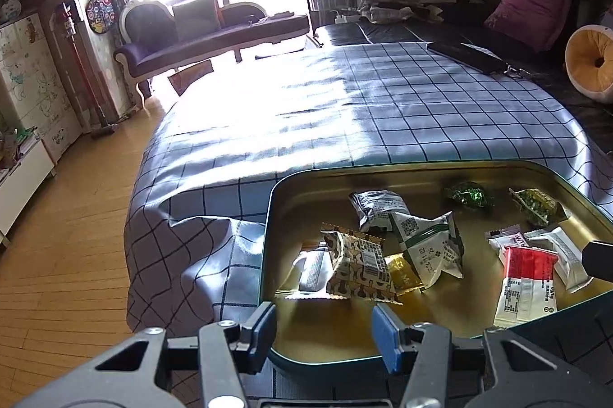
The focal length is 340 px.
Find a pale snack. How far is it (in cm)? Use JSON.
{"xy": [374, 205], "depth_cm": 29.0}
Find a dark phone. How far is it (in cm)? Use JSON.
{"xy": [479, 61], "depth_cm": 53.5}
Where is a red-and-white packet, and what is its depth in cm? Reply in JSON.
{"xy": [527, 296], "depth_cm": 20.5}
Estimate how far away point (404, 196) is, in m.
0.330
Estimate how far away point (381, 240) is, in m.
0.268
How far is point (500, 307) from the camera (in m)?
0.208
